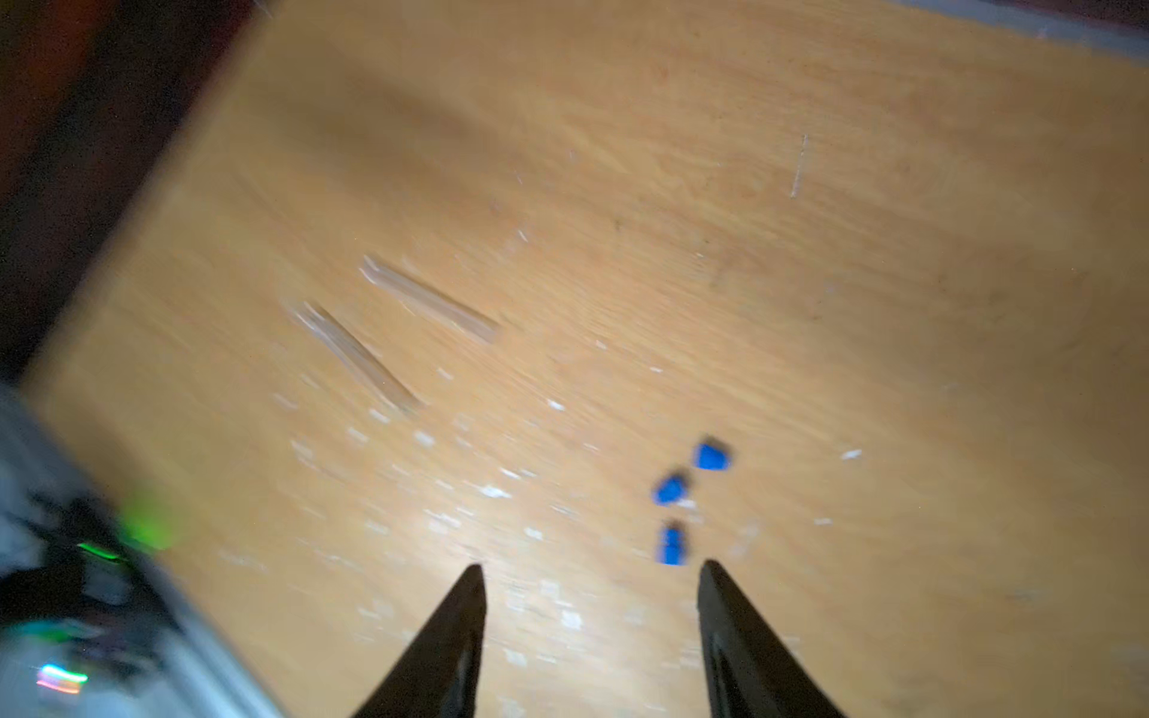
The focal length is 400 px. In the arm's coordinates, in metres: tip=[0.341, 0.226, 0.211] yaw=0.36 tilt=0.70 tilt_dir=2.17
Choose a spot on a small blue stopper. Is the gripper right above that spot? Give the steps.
Small blue stopper: pixel (712, 459)
Spot straight below the gripper: (639, 495)
Offset right in the picture ≈ 0.050 m
Offset up in the picture ≈ 0.024 m
Picture right, in the arm's axes = (cos(yaw), sin(yaw)) = (cos(0.36), sin(0.36)) = (0.936, 0.352)
Picture up, in the arm's axes = (-sin(yaw), cos(yaw)) = (-0.352, 0.936)
Move = offset right · picture right + offset up · picture up = 0.050 · (0.936, 0.352) + 0.024 · (-0.352, 0.936) = (0.038, 0.040) m
New position = tip + move = (0.341, 0.226) + (0.038, 0.040) = (0.379, 0.266) m
Distance to move = √(0.038² + 0.040²) = 0.055 m
Lined up (within 0.02 m)? 0.055 ≥ 0.02, so no
